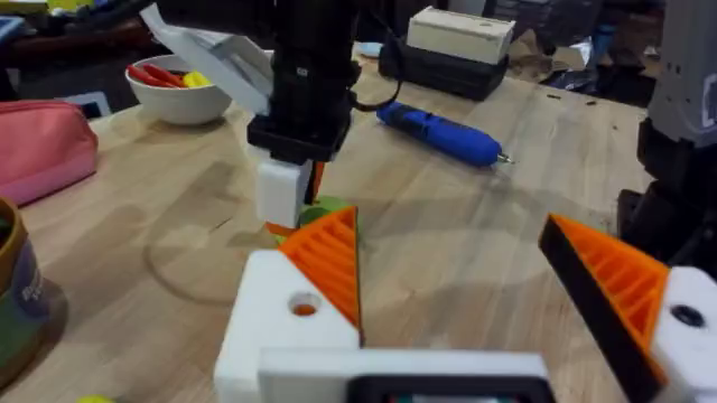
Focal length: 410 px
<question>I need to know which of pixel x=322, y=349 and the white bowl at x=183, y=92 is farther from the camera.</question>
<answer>The white bowl at x=183, y=92.</answer>
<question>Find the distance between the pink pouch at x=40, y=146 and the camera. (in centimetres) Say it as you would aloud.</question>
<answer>Forty-four centimetres.</answer>
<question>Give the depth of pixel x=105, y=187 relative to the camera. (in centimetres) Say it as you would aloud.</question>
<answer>Forty-seven centimetres.</answer>
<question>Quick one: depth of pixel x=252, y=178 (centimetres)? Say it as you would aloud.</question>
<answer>Fifty-one centimetres.</answer>
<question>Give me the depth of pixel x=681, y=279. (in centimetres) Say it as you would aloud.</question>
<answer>Fifteen centimetres.</answer>
